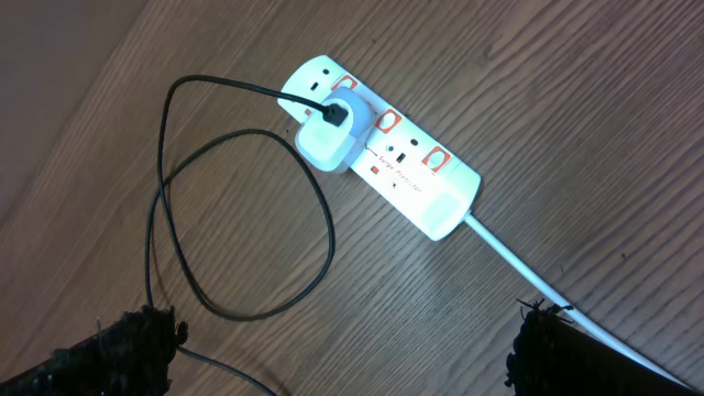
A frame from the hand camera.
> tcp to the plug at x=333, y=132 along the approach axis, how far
21.3 cm
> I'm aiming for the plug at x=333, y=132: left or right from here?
Left
